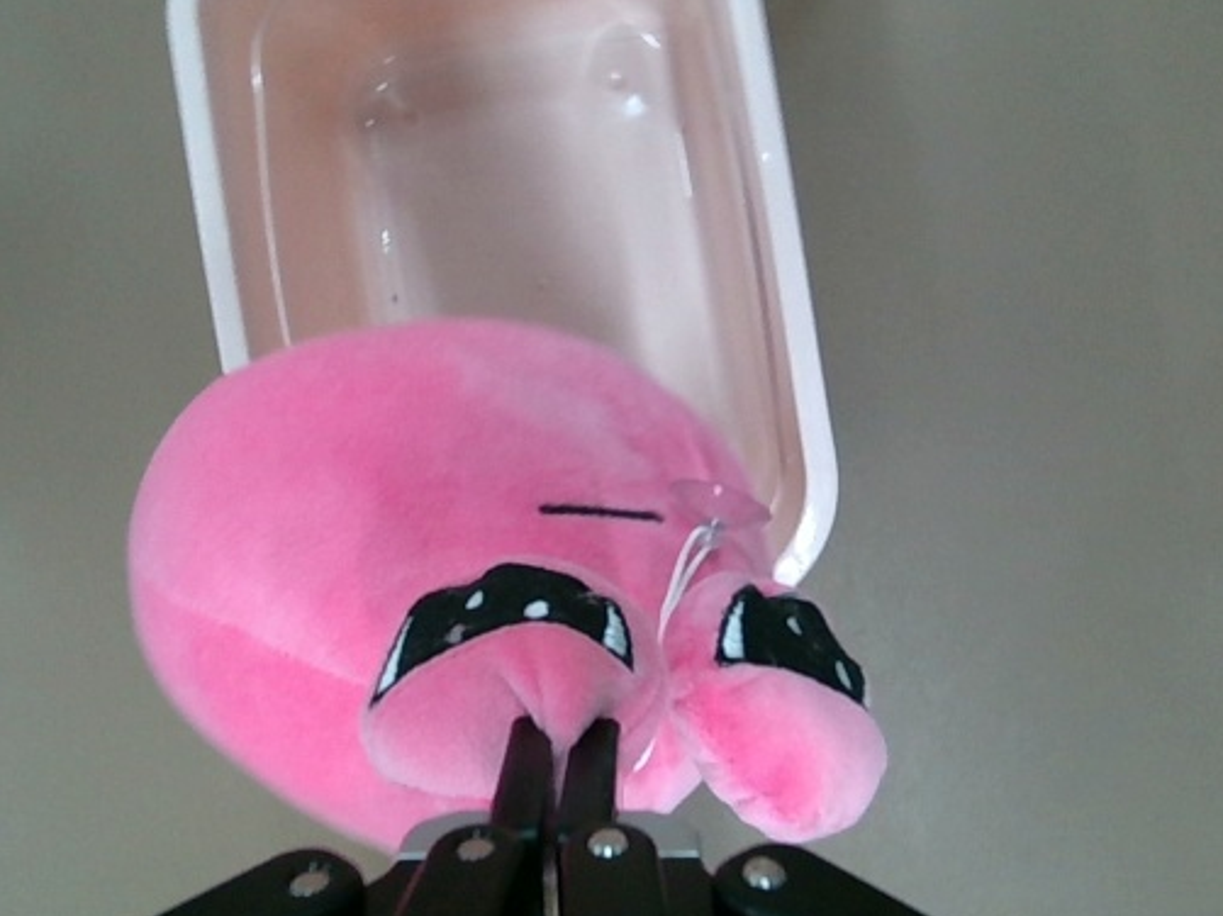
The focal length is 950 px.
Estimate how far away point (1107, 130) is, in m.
0.50
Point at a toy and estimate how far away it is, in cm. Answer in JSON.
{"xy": [412, 534], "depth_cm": 20.6}
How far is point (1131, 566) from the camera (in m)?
0.51
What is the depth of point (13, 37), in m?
0.53
